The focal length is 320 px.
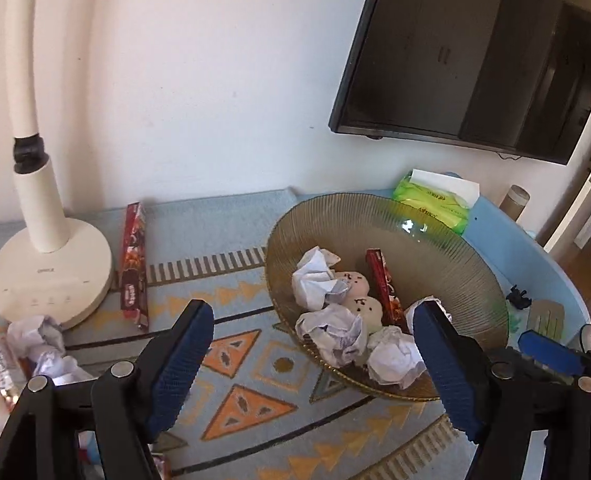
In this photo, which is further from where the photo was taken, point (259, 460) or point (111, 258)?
point (111, 258)

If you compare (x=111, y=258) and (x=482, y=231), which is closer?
(x=111, y=258)

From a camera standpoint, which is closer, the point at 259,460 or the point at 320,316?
the point at 259,460

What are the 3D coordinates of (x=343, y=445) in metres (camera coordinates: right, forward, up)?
(0.038, 0.230, -0.174)

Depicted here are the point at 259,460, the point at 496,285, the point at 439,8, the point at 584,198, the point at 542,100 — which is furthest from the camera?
the point at 584,198

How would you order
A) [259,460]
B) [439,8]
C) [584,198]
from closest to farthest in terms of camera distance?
[259,460] < [439,8] < [584,198]

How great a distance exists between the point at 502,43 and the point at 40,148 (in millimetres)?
573

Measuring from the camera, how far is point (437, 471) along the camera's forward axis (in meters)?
0.214

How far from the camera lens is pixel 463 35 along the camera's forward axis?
29.1cm

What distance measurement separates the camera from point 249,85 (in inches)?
13.67

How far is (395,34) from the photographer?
264mm

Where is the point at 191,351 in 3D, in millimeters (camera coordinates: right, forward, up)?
(-32, 90, -34)

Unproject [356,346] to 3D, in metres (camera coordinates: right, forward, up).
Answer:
(0.049, 0.251, -0.087)

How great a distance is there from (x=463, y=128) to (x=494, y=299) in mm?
250

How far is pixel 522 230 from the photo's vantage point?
1.421ft

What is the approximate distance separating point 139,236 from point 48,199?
11.4cm

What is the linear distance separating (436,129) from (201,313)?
394 mm

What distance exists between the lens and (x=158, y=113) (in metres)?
0.321

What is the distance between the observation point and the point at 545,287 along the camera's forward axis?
398mm

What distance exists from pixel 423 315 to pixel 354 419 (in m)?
0.203

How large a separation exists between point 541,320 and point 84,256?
0.486m

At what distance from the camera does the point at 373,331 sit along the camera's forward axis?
291 mm

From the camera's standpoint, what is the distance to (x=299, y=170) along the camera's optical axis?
0.469m
